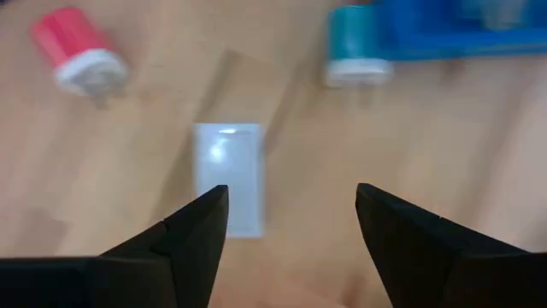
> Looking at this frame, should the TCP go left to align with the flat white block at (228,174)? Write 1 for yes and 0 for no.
1
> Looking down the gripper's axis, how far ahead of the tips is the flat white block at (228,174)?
4.2cm in the pointing direction.
